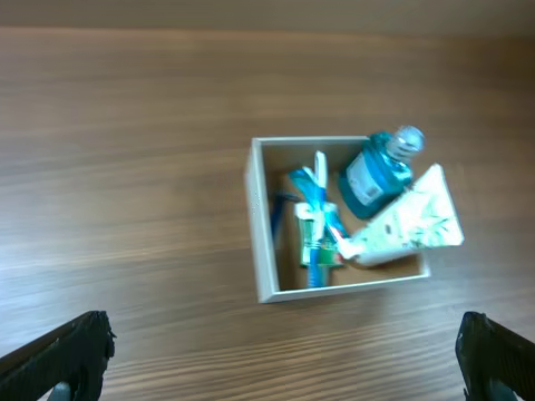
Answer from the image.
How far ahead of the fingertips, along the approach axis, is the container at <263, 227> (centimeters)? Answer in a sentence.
The approach depth from the fingertips to the container at <263, 227> is about 27.5 centimeters.

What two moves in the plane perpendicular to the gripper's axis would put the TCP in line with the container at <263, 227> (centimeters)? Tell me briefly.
Shift 2.5 centimeters to the left and 13.0 centimeters down.

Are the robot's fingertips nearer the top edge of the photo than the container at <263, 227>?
No.

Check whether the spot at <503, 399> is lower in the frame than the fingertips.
Yes.

